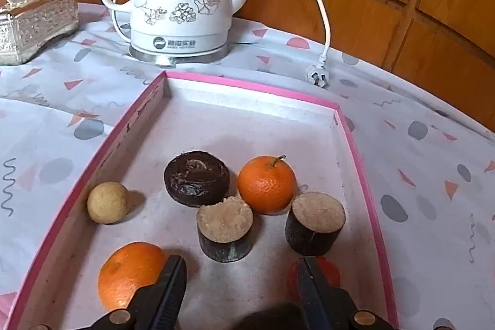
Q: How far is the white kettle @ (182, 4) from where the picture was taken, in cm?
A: Around 29.7 cm.
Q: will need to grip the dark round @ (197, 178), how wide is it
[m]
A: Around 0.043 m.
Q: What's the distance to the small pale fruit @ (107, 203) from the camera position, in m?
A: Around 0.158 m.
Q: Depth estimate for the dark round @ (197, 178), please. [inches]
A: Around 7.1 in.
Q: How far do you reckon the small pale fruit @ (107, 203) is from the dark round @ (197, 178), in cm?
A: Around 5.9 cm.
